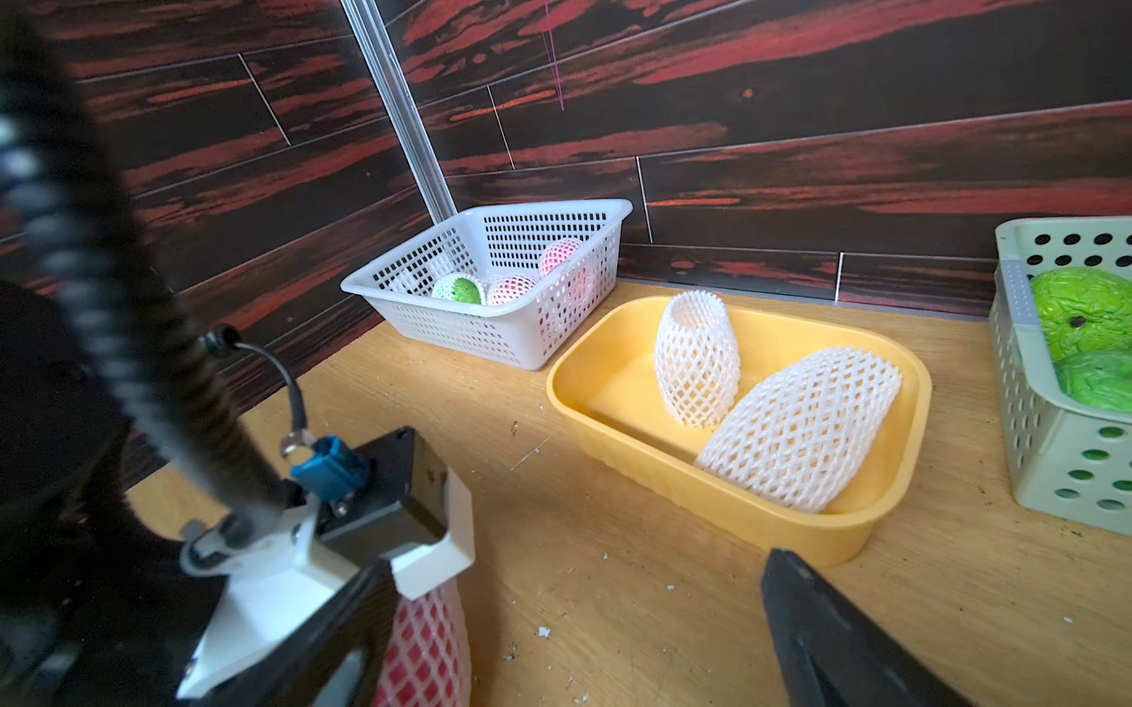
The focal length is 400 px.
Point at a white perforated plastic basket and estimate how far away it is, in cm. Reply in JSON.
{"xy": [493, 241], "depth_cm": 68.6}
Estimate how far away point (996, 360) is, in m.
0.30
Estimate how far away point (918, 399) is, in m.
0.23
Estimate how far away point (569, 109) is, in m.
0.51
